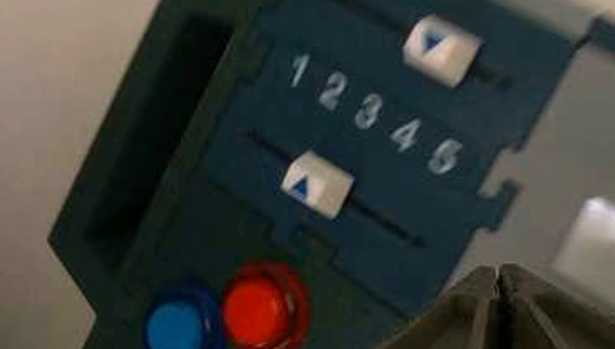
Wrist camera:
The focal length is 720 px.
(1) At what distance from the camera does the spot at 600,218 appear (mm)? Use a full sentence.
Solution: The camera is separated from the spot at 600,218 by 193 millimeters.
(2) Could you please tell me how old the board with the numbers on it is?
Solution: I can't tell from the photo.
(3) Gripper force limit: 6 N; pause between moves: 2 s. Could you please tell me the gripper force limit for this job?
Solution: The gripper force limit is 6 N.
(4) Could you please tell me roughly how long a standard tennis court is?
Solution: A standard tennis court is about 23.77 metres long.
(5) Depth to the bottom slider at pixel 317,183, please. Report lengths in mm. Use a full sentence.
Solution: From the lens, the bottom slider at pixel 317,183 is about 223 millimeters away.
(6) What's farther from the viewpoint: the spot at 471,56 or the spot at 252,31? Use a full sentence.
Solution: Of the spot at 471,56 and the spot at 252,31, the more remote from the camera is the spot at 252,31.
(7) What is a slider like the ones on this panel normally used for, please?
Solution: It is normally moved along a track to choose a setting or position.
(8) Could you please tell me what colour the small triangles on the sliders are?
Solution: They are blue.
